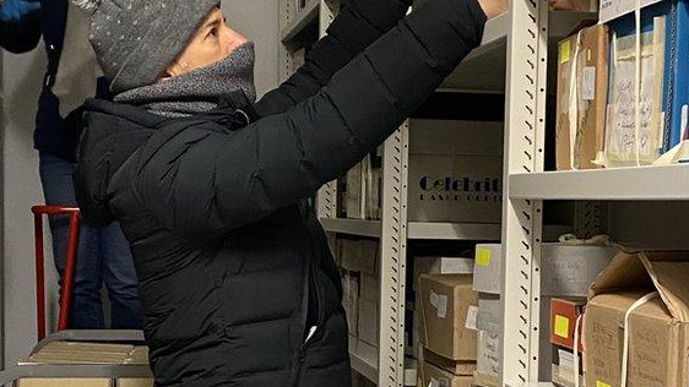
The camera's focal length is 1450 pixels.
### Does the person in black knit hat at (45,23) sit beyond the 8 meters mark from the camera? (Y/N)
N

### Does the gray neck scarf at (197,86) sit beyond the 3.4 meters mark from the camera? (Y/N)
N

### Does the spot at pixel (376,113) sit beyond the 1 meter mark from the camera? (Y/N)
Y

